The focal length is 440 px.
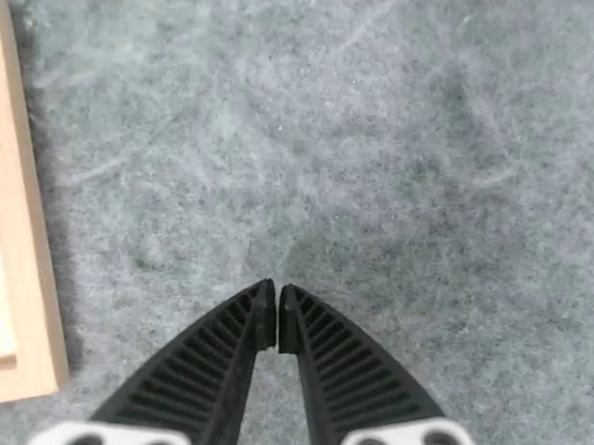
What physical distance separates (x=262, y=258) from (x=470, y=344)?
7.8cm

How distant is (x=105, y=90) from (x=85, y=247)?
2.01 inches

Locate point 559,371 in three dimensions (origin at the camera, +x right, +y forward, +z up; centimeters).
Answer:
(9.2, 15.5, -5.2)

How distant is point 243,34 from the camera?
0.145 metres

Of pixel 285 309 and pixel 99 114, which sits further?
pixel 99 114

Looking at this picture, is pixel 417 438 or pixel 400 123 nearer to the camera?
pixel 417 438

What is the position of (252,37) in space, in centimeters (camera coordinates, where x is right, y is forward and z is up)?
(-1.5, 14.5, 6.1)

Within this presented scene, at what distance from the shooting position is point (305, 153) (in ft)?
0.483

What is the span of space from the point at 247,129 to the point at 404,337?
0.088 meters

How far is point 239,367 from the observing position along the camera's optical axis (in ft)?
0.324

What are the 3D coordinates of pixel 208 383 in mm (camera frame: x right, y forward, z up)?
(-18, 91, -33)

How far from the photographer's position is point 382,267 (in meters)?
0.150

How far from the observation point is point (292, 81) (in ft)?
0.481

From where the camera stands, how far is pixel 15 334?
0.133 m

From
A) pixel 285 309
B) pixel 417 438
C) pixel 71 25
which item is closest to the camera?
pixel 417 438

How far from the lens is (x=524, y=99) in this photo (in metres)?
0.152

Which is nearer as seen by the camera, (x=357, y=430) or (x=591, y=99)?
(x=357, y=430)

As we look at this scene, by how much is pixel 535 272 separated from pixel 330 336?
0.289ft

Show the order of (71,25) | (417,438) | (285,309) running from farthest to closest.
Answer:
(71,25) → (285,309) → (417,438)

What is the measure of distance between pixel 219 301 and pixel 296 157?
0.179 feet

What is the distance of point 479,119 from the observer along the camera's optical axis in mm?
151

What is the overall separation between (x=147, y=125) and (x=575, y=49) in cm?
14.9

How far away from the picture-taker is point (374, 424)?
8.1cm
